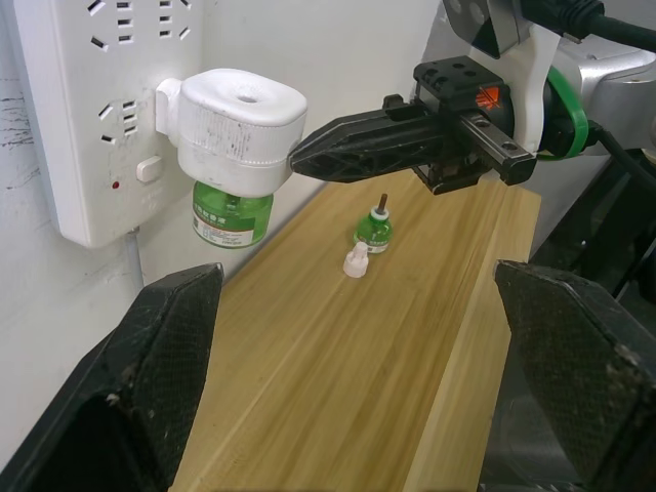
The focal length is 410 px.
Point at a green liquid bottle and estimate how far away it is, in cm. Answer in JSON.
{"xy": [231, 214], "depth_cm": 21.3}
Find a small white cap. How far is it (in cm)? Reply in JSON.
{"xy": [356, 261], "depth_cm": 46.0}
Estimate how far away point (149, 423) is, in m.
0.063
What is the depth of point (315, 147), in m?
0.194
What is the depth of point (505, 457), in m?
0.464
